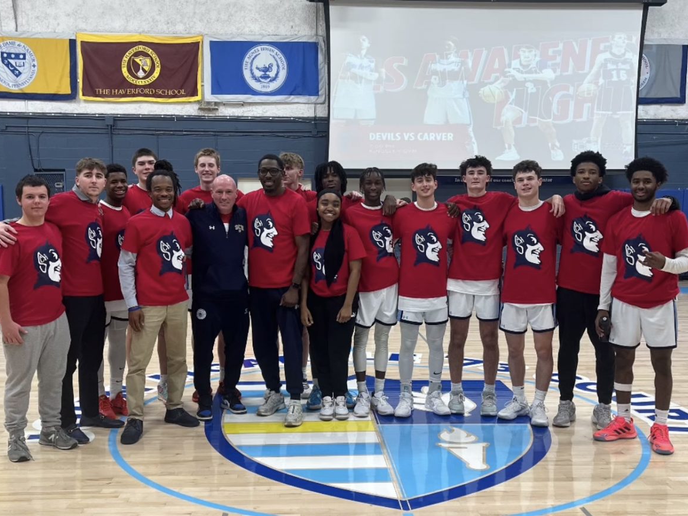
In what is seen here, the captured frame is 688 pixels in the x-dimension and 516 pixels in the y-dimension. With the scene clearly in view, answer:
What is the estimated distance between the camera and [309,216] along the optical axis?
3.59 m

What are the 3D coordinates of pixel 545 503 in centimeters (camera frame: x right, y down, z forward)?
(91, 110, 264)

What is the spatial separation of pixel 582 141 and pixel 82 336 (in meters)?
9.35

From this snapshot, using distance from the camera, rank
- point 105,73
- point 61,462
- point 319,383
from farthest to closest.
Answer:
point 105,73 → point 319,383 → point 61,462

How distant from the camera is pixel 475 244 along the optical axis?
3.63m

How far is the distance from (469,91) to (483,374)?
6678 mm

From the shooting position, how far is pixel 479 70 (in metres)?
10.2

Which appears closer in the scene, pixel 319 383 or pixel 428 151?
pixel 319 383

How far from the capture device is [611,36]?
33.3ft

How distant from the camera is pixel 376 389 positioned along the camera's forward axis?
3.83m

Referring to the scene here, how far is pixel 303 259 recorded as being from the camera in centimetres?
356

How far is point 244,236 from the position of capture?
11.9 feet

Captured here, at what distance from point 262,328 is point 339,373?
555mm

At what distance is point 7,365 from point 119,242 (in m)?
0.91

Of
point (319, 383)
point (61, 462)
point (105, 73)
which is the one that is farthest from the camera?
point (105, 73)

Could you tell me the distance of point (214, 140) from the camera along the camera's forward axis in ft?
34.4

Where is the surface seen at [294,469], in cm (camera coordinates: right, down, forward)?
(-25, 108, 300)

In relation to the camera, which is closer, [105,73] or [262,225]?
[262,225]

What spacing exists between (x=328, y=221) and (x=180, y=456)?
156 cm

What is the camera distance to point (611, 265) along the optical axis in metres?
3.28

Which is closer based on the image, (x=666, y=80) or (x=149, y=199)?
(x=149, y=199)

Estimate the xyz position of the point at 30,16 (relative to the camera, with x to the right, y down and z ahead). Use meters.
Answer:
(-5.33, -4.10, 10.03)

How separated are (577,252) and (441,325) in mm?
916
